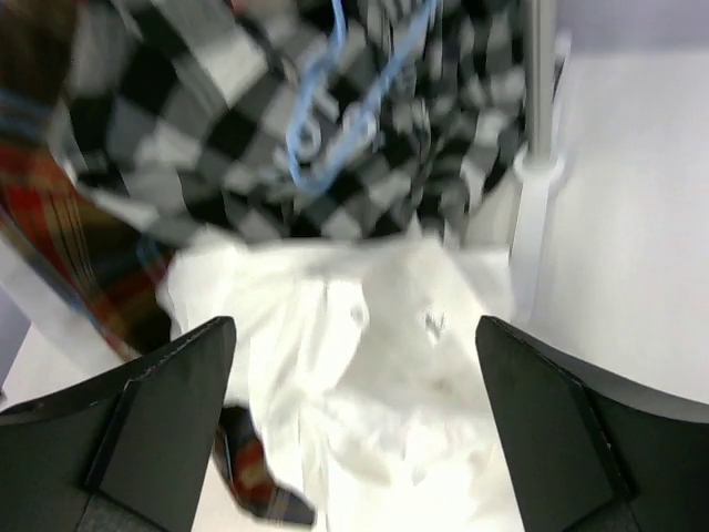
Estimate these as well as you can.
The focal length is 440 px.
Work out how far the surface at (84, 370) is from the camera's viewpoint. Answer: 39.3 centimeters
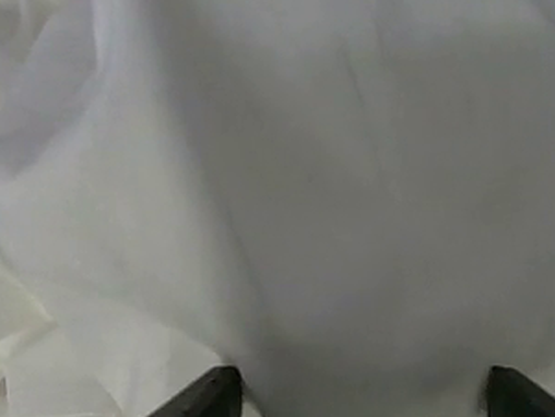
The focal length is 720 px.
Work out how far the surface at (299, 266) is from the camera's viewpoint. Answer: 14.3 centimeters
